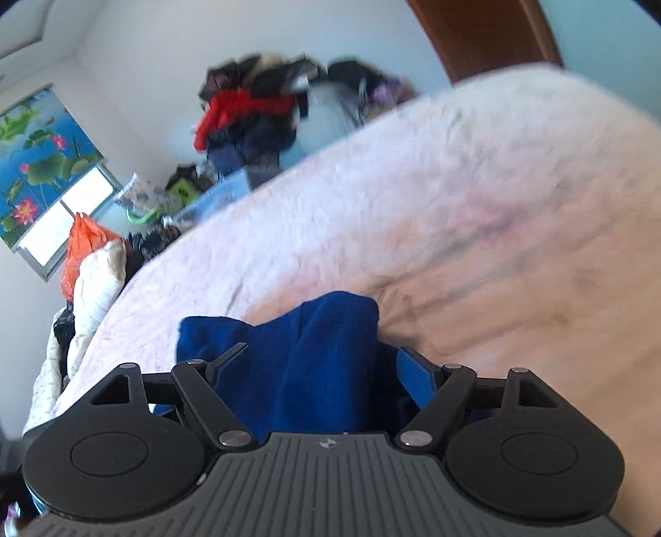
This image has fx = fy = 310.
Prompt: Determine the distance from the point at (335, 283) to the orange bag seen at (82, 248).
A: 0.42 m B: 1.28 m C: 0.73 m
Response: B

Prompt: Quick one: depth of the orange bag seen at (82, 248)?
A: 0.50 m B: 1.00 m C: 0.35 m D: 0.71 m
Response: B

Prompt: how far away is the point at (335, 283) from the camera in this shot
A: 0.92 m B: 0.26 m C: 0.14 m D: 0.49 m
Response: B

Prompt: Which one is closer up, the point at (317, 45) or the point at (429, 161)?
A: the point at (317, 45) B: the point at (429, 161)
Response: B

Prompt: Depth reading at the point at (293, 120)?
A: 1.65 m B: 3.21 m
Response: A

Prompt: If you stretched a string from the point at (164, 152) straight to the point at (429, 161), how long would it be?
A: 1.55 m B: 10.73 m C: 5.62 m D: 2.95 m
Response: D

Prompt: Give me the direct distance from the point at (502, 210) to the point at (317, 45).
A: 1.22 m B: 2.14 m
Response: B

